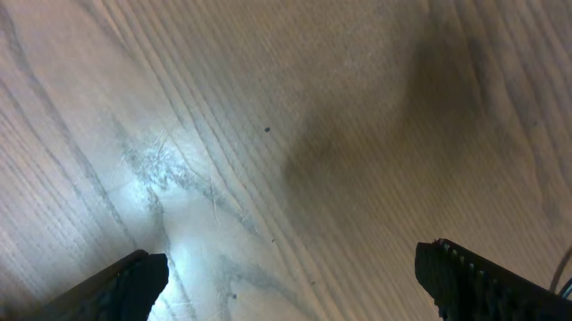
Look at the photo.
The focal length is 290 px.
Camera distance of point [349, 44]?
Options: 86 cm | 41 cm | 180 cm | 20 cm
20 cm
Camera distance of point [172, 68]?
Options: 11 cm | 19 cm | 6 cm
19 cm
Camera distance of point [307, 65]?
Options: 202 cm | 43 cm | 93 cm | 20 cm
20 cm
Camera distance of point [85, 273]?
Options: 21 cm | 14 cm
21 cm
